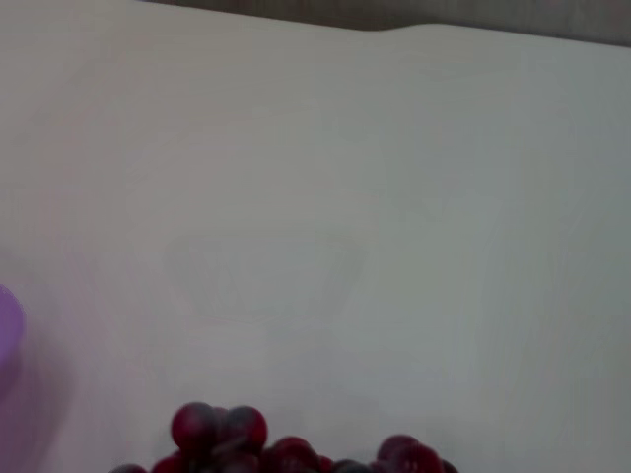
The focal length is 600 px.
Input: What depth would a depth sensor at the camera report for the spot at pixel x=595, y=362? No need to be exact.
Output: 11 inches
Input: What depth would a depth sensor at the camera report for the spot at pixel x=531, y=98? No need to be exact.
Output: 17 inches
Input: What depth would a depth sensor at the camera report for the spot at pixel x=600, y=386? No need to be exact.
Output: 11 inches
